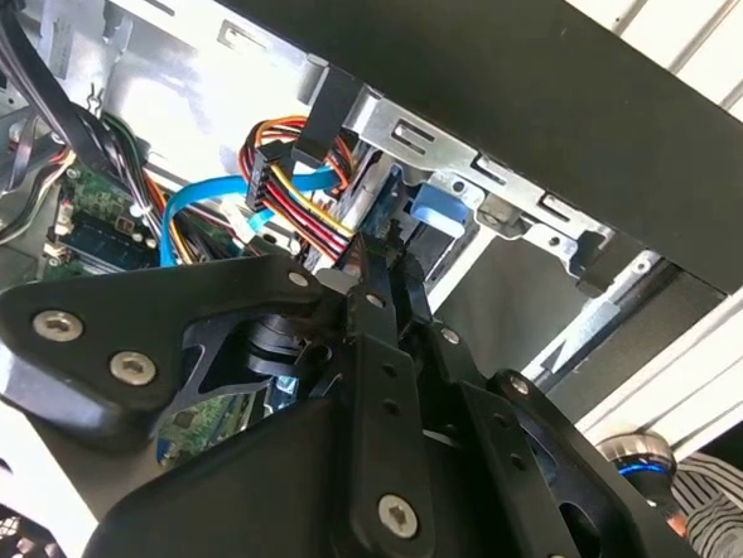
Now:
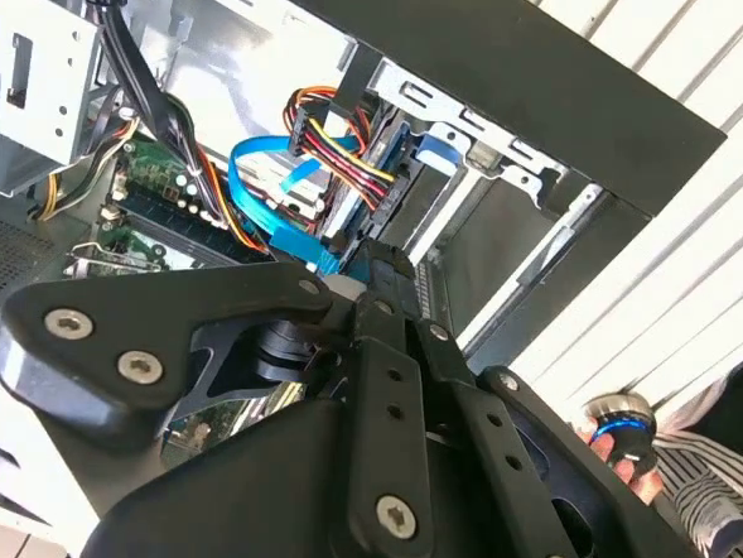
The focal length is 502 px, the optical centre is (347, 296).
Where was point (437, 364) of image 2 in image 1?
on the gripper
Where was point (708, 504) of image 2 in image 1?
[722, 536]
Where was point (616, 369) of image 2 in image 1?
[631, 408]
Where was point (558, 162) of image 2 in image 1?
[602, 224]
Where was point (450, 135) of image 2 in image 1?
[458, 186]
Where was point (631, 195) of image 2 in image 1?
[701, 267]
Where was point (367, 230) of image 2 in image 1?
hidden
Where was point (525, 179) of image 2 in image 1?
[555, 241]
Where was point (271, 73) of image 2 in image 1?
[238, 85]
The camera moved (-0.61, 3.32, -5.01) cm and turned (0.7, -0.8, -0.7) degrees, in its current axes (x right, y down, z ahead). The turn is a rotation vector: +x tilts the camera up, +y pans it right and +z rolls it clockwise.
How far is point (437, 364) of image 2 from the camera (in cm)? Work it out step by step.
In image 1: it moves with the camera, so can't triangulate
Depth by eye ≈ 11.9 cm
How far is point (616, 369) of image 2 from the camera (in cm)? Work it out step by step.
In image 1: (631, 408)
Lens distortion: small
Corrected for the turn = (631, 408) rotated by (-0.7, 0.8, 0.7) degrees = (640, 419)
Disparity in y = 419 - 369 = 50 px
Pixels from centre = 419 - 296 = 123 px
Depth = (focal length × move down - pixels from centre × move ahead) / disparity = (502 × 3.32 - 123 × (-5.01)) / 50 = (1666.64 - (-616.23)) / 50 = 2282.87 / 50 = 45.7 cm
